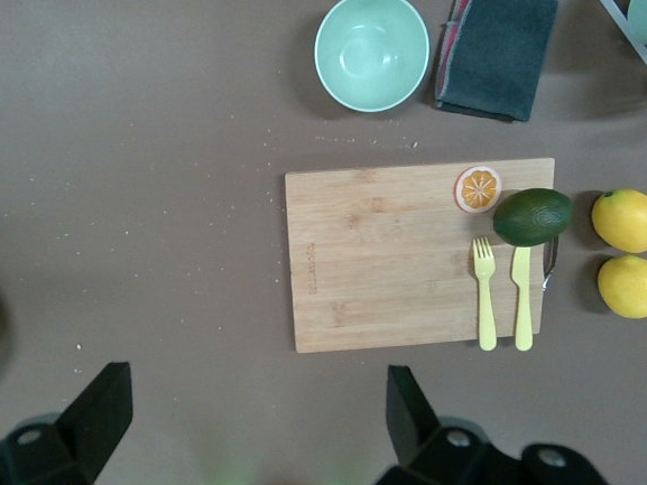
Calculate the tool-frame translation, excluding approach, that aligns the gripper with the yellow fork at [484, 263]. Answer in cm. right by 25 centimeters, down by 4 centimeters
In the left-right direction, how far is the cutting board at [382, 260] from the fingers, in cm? right by 13 centimeters
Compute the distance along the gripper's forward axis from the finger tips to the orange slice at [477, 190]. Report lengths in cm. approx. 36 centimeters
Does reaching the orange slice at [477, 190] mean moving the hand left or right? right
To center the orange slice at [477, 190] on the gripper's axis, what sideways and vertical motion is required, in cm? right by 24 centimeters, up by 5 centimeters
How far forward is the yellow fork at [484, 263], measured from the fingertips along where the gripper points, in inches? approx. 14 inches
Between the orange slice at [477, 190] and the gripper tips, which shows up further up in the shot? the orange slice at [477, 190]
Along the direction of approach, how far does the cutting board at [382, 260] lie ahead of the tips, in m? approx. 0.37 meters
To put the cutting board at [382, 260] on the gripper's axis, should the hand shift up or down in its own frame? down
